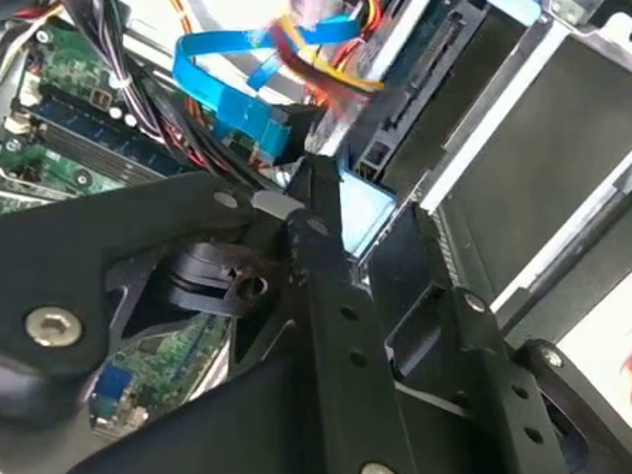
Let me know the depth of pixel <199, 341>. (Unit: metres) Return JSON. Answer: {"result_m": 0.411}
What's farther from the viewpoint: pixel <556, 276> or pixel <471, 171>? Return JSON. Answer: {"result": "pixel <471, 171>"}
What distance is there between pixel <631, 239> and pixel <279, 412> (metres)? Return JSON. Answer: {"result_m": 0.147}
how far pixel <561, 336> from pixel <471, 171>
(Unit: metres) Return JSON. Answer: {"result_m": 0.151}
What is the Euclidean distance between pixel <199, 341> and pixel <64, 33> (metres)? Return JSON. Answer: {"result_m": 0.221}
the depth at pixel <64, 33> (metres)? Return JSON. Answer: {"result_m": 0.304}
